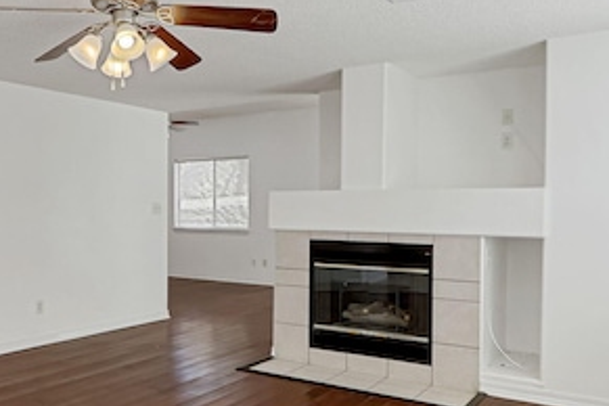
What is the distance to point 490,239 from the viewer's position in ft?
16.5

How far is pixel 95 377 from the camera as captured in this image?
4.58 metres

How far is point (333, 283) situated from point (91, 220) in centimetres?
242

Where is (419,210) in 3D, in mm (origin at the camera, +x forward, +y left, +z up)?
(4946, -765, -48)

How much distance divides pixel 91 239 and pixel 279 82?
2.31 metres

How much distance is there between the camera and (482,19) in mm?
4023

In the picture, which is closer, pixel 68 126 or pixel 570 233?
pixel 570 233

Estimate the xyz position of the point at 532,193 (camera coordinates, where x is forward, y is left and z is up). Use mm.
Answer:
(4657, -1407, 67)

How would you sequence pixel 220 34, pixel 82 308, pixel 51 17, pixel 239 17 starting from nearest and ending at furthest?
pixel 239 17, pixel 51 17, pixel 220 34, pixel 82 308

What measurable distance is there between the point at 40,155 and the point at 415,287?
330cm

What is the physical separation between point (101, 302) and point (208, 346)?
4.02 ft

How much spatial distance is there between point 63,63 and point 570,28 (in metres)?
3.34

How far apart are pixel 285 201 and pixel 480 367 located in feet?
5.97

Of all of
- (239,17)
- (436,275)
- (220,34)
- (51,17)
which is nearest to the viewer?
(239,17)

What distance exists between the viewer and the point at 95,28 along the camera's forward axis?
2.94 m

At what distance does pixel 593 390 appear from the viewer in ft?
15.0

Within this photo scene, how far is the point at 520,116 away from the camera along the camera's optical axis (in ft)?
17.7

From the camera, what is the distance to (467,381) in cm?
480

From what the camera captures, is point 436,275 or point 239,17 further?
point 436,275

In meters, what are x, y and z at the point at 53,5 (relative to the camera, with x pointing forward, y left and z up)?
(3.20, 1.30, 1.04)

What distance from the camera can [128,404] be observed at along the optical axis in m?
4.02

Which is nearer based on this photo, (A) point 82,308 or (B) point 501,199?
(B) point 501,199

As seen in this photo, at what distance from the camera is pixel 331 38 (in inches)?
170
